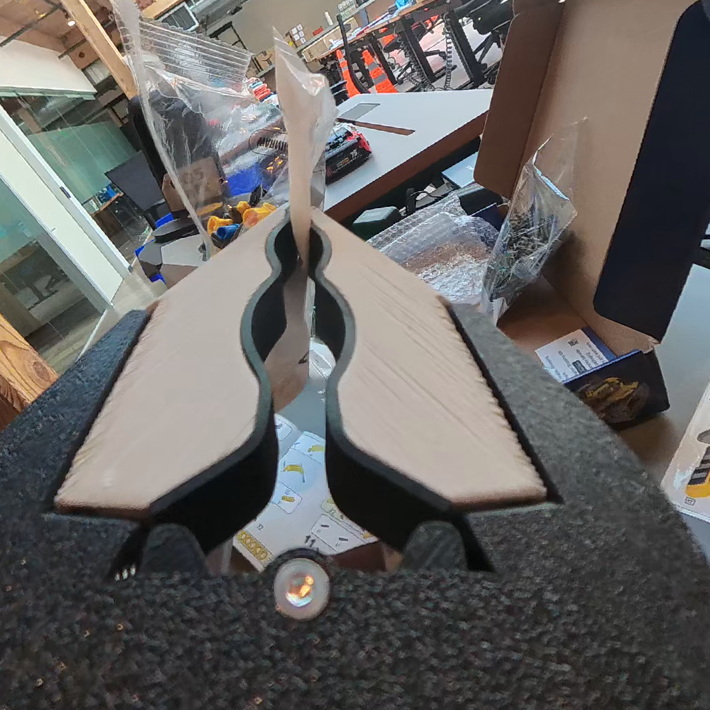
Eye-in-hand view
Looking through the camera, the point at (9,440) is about 70 millimetres away.
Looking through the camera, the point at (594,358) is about 453 millimetres away.
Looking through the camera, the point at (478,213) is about 620 millimetres away.
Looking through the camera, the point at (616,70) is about 401 millimetres away.
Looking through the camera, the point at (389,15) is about 4091 millimetres away.
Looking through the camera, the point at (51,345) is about 4378 millimetres away.
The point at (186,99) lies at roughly 199 millimetres from the camera.
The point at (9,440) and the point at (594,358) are 454 millimetres apart.
